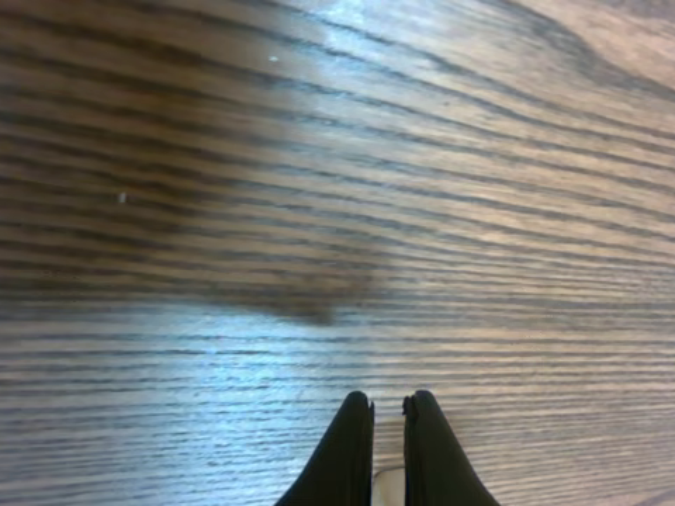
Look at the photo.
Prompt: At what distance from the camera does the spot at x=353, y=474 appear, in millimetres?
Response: 65 millimetres.

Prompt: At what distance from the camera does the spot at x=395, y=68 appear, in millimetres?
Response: 92 millimetres.

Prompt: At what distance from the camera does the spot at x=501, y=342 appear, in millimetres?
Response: 127 millimetres.

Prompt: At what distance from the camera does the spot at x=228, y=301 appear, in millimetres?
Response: 103 millimetres.

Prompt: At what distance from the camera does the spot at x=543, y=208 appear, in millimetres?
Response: 112 millimetres.

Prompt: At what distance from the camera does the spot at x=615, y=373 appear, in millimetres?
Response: 144 millimetres.

